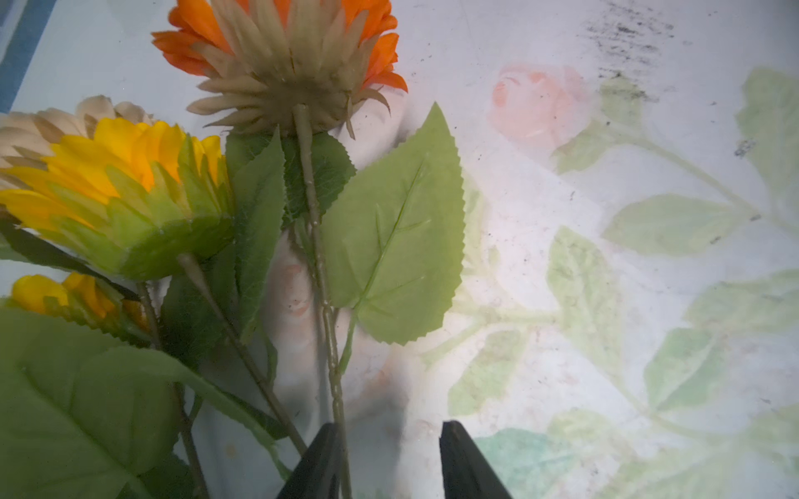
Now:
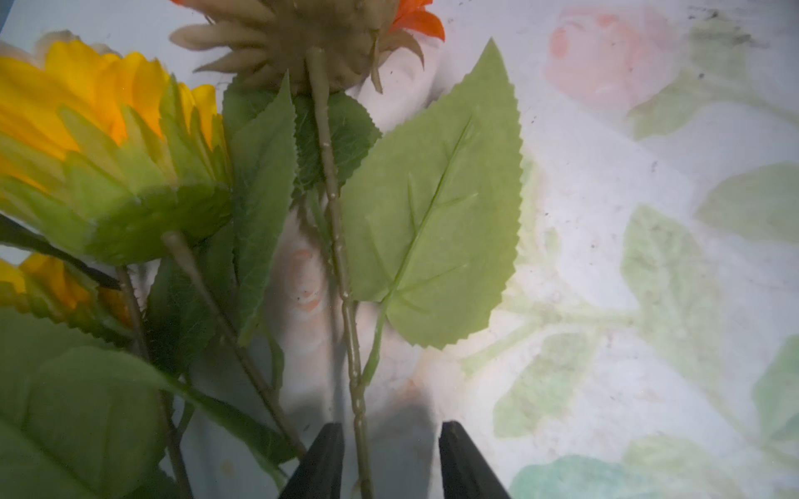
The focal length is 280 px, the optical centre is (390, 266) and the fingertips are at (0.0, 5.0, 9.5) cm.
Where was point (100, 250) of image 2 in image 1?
[130, 270]
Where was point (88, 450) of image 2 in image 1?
[118, 432]
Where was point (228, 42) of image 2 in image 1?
[231, 106]
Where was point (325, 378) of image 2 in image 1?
[312, 372]
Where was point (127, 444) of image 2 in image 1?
[148, 428]
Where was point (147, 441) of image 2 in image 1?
[164, 427]
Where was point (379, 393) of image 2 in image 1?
[356, 383]
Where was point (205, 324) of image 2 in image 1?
[213, 328]
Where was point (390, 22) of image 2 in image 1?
[360, 83]
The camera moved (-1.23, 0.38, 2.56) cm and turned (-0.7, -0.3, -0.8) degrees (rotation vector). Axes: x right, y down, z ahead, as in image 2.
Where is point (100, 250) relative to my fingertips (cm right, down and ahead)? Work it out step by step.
Match in image 1: (130, 270)
Lens distortion: small
With the camera's turn undone = (130, 270) rotated by (0.7, 0.3, 0.8) degrees = (133, 263)
Disparity in x = 133 − 100 = 33 px
Pixels from centre = 133 − 390 = -257 px
Depth = (focal length × move right − pixels from centre × move ahead) / disparity = (280 × (-1.23) − (-257) × 2.56) / 33 = (-344.4 − (-657.92)) / 33 = 313.52 / 33 = 9.5 cm
Right of the camera = (x − centre x) × depth / focal length = (100 − 390) × 9.5 / 280 = -9.8 cm
Down from the camera = (y − centre y) × depth / focal length = (250 − 266) × 9.5 / 280 = -0.5 cm
Offset = (right, down, depth) − fingertips = (-9.8, -0.5, 9.5) − (0.0, 5.0, 9.5) = (-9.8, -5.5, 0.0) cm
Between the fingers? no
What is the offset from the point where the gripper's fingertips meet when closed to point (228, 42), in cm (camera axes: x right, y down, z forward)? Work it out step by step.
Match in image 1: (231, 106)
Lens distortion: small
With the camera's turn undone = (231, 106) rotated by (0.7, 0.3, 0.8) degrees = (234, 100)
Disparity in y = 100 − 42 = 58 px
Pixels from centre = 100 − 266 = -166 px
Depth = (focal length × move down − pixels from centre × move ahead) / disparity = (280 × 0.38 − (-166) × 2.56) / 58 = (106.4 − (-424.96)) / 58 = 531.36 / 58 = 9.2 cm
Right of the camera ≈ -5.3 cm
Down from the camera ≈ -6.9 cm
Offset = (right, down, depth) − fingertips = (-5.3, -6.9, 9.2) − (0.0, 5.0, 9.5) = (-5.3, -11.9, -0.3) cm
Between the fingers? no
